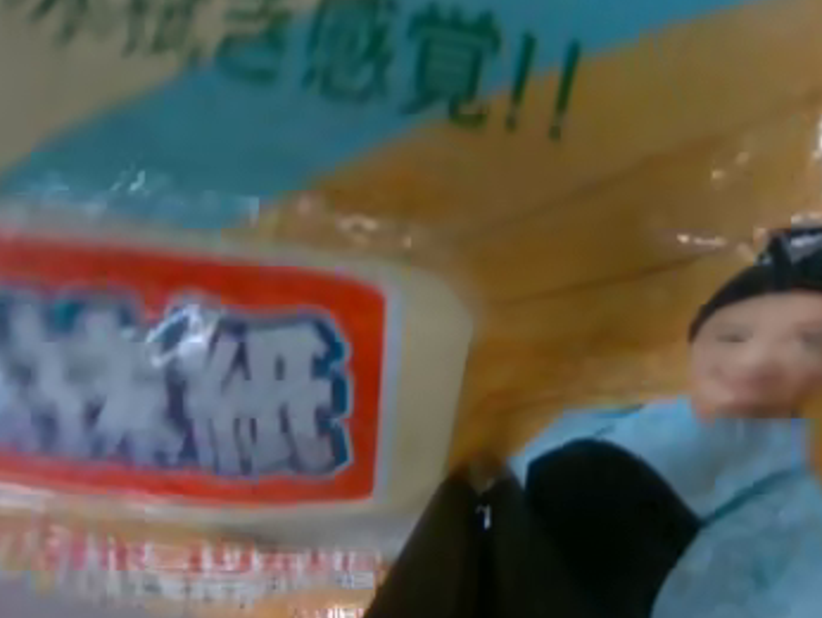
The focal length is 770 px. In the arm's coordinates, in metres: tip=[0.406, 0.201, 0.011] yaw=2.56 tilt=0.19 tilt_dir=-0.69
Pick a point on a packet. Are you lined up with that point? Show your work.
Packet: pixel (336, 155)
Spot straight below the gripper: (488, 482)
Gap right in the image ~ -0.019 m
Gap up in the image ~ 0.042 m
Image right, in the arm's axes = (cos(yaw), sin(yaw)) = (cos(2.56), sin(2.56)) = (-0.836, 0.549)
Image up, in the arm's axes = (-sin(yaw), cos(yaw)) = (-0.549, -0.836)
Move = gap right * image right + gap up * image up = -0.019 * (-0.836, 0.549) + 0.042 * (-0.549, -0.836) = (-0.007, -0.046) m
Goal = tip + move = (0.406, 0.201) + (-0.007, -0.046) = (0.399, 0.155) m
Distance to move = sqrt((-0.007)**2 + (-0.046)**2) = 0.047 m
Lined up (within 0.02 m)? 0.047 >= 0.02, so no
